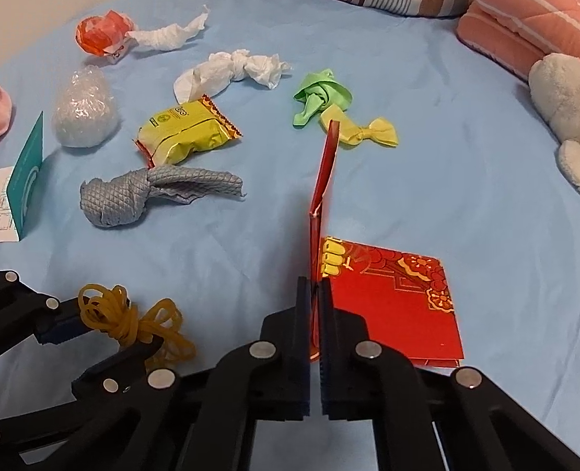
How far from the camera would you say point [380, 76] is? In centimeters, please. That's 33.3 centimeters.
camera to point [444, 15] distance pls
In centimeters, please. It's roughly 49.2 centimeters from the lens.
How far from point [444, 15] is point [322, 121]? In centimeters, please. roughly 50.4 centimeters
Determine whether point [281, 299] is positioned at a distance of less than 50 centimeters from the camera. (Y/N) Y
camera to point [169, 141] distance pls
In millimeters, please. Roughly 224 millimeters.
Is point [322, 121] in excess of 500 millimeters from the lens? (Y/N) N
